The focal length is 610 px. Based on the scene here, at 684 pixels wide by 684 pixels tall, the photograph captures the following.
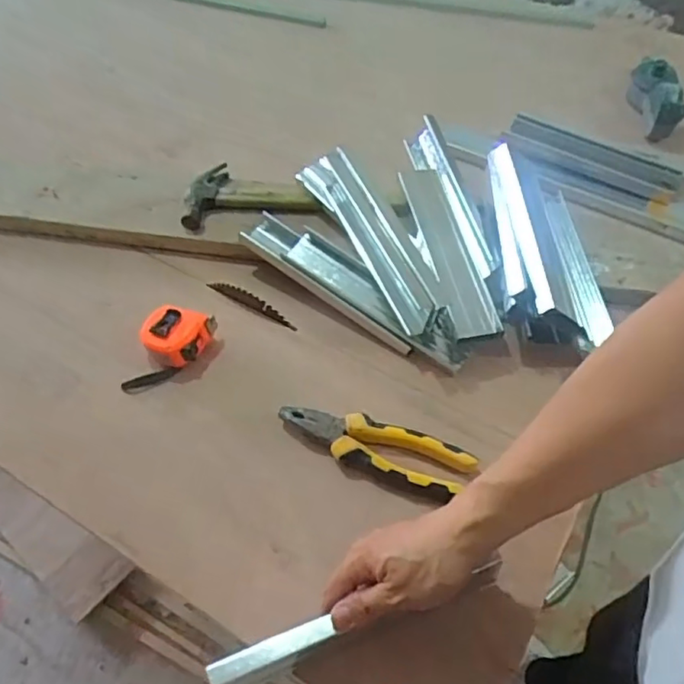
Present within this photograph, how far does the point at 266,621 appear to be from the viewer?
504 millimetres

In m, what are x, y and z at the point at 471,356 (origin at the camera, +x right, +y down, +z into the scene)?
(0.141, 0.016, 0.662)

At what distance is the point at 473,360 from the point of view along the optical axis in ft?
2.168

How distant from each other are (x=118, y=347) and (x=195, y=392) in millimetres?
130

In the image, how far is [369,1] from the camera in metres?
1.094

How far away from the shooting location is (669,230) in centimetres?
76.0

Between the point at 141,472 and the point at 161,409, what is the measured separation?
0.071 m

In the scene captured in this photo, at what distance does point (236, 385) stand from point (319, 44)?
2.326 ft

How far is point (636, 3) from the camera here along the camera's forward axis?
2053 mm

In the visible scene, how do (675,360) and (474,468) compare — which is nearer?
(675,360)

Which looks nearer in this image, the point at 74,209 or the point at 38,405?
the point at 38,405

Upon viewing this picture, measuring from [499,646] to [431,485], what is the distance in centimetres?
14.0

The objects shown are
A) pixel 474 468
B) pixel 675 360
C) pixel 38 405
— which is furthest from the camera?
pixel 38 405

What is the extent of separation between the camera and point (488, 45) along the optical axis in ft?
3.642

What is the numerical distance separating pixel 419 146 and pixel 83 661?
1108mm

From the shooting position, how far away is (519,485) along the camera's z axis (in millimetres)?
404

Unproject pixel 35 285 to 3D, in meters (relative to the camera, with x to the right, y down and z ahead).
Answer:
(-0.370, -0.069, 0.732)

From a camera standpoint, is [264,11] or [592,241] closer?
[592,241]

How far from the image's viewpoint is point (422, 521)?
17.58 inches

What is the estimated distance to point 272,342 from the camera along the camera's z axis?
678 millimetres

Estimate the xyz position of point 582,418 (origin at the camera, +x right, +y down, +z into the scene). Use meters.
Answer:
(0.153, 0.049, 0.384)

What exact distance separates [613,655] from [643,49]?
41.53 inches

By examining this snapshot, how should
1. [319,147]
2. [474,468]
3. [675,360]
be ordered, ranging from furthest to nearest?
[319,147] → [474,468] → [675,360]
